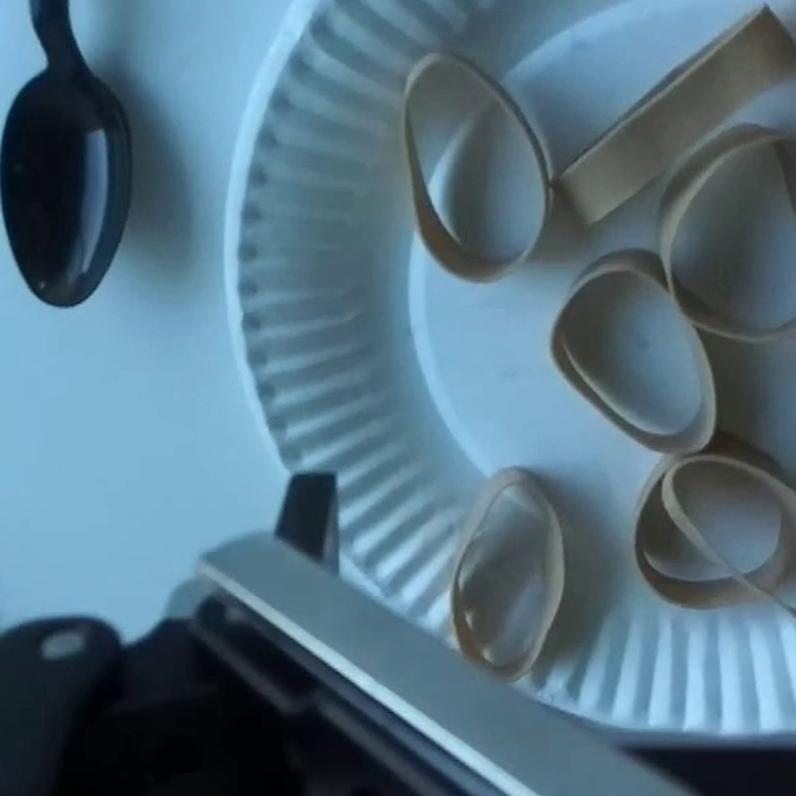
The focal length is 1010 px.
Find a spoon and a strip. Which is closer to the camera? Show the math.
Spoon: pixel (64, 141), depth: about 24.4 cm
Strip: pixel (751, 58), depth: about 20.4 cm
Comparison: 20.4 < 24.4
Closer: strip
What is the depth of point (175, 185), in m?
0.252
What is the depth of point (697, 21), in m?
0.208
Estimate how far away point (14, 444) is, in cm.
29.8
